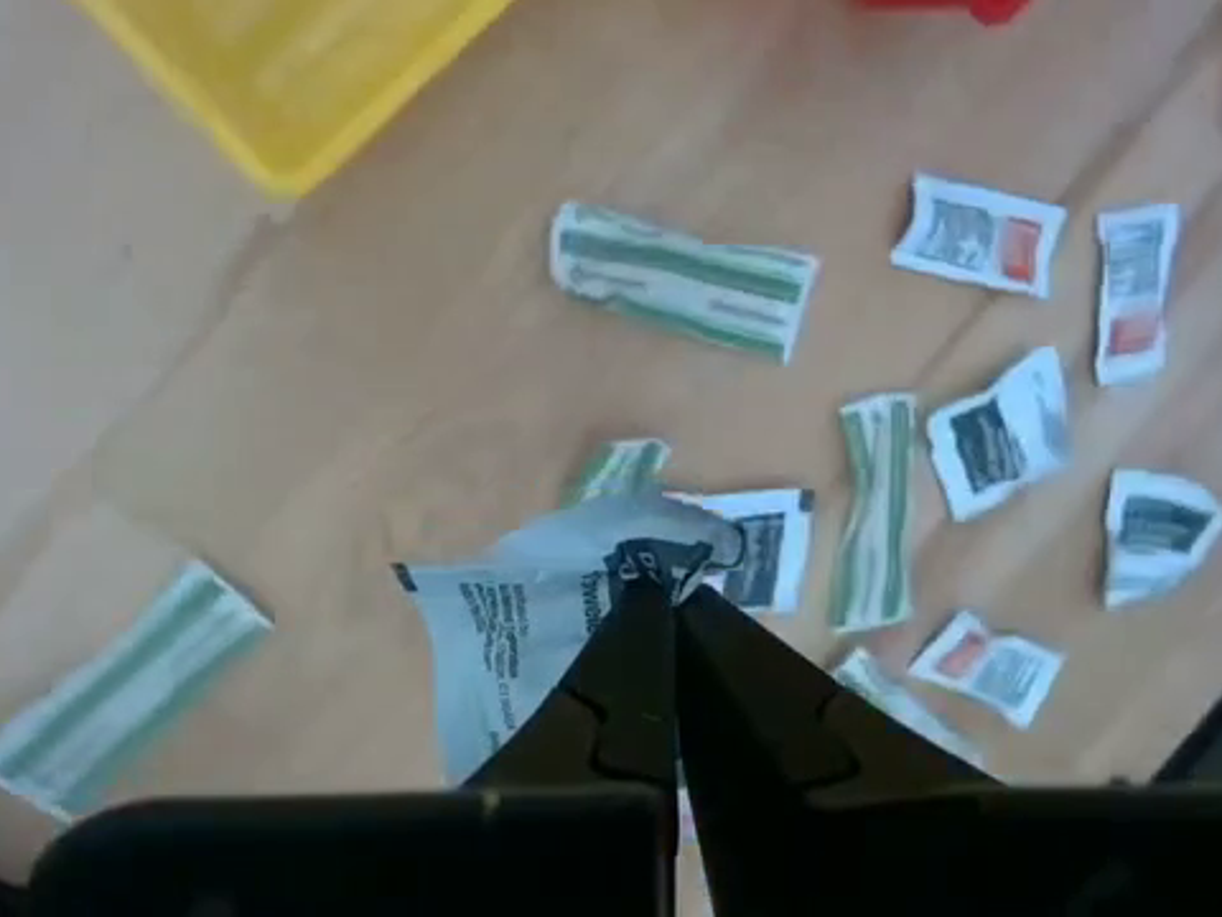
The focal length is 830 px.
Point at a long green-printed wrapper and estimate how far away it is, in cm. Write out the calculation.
Pixel: (871, 602)
Opposite edges: (871, 628), (875, 396)
Span in the image = sqrt((875 - 871)^2 + (628 - 396)^2) = 232 px
Physical span ≈ 8.6 cm
Depth = focal length * physical span / span in the image = 830 * 8.6 / 232 = 30.8 cm
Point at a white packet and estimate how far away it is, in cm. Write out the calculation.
Pixel: (1001, 447)
Opposite edges: (937, 474), (1064, 400)
Span in the image = sqrt((1064 - 937)^2 + (474 - 400)^2) = 147 px
Physical span ≈ 5.4 cm
Depth = focal length * physical span / span in the image = 830 * 5.4 / 147 = 30.5 cm
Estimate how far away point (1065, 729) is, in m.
0.343
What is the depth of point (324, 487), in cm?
24.4
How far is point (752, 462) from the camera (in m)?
0.276
